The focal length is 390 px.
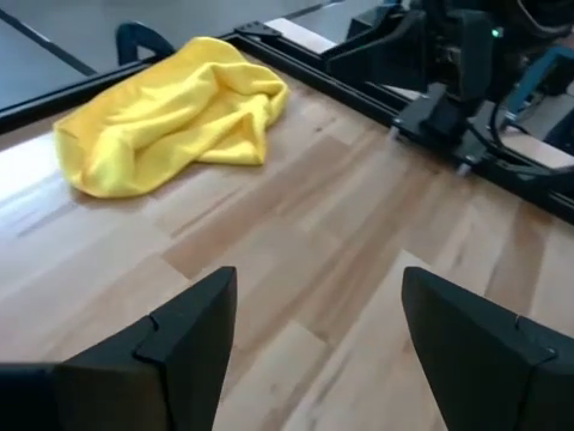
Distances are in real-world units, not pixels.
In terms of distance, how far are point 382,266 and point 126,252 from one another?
24.7 centimetres

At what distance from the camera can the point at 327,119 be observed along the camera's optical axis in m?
0.57

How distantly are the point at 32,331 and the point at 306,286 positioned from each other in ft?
0.73

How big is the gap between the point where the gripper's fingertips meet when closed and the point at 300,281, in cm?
25.7

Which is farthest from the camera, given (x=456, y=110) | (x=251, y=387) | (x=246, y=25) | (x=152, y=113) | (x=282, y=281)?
(x=246, y=25)

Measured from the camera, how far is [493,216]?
48.6 cm

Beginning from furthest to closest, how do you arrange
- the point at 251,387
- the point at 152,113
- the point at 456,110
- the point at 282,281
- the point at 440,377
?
the point at 456,110 → the point at 152,113 → the point at 282,281 → the point at 251,387 → the point at 440,377

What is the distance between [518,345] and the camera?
6.3 centimetres

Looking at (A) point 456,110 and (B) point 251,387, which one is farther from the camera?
(A) point 456,110

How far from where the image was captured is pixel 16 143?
417 millimetres

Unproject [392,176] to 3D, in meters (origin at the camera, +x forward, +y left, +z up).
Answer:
(0.504, -0.138, 0.050)

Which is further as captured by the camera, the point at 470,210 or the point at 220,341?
the point at 470,210

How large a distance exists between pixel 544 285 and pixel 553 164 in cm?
26.3

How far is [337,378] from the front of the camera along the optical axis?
1.001 feet

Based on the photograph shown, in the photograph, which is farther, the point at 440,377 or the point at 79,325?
the point at 79,325

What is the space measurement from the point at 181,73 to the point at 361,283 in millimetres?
365

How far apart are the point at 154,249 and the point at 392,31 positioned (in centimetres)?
28.9

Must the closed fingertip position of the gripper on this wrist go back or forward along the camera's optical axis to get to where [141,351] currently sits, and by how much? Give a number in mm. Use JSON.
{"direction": "back", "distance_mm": 49}

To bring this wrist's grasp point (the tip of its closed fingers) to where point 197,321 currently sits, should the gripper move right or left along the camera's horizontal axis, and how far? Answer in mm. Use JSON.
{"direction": "left", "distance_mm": 28}

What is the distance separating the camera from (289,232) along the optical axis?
402 mm

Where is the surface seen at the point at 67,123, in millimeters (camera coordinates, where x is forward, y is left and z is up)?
(395, 224, 93)

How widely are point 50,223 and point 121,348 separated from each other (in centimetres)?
35.1

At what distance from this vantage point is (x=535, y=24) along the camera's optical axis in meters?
0.30

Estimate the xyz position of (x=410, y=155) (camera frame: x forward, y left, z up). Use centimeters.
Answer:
(54.6, -17.5, 8.5)

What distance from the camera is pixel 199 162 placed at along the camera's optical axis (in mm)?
450

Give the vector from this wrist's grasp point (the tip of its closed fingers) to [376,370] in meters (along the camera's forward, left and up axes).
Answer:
(0.206, -0.062, -0.107)

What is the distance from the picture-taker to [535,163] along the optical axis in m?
0.54
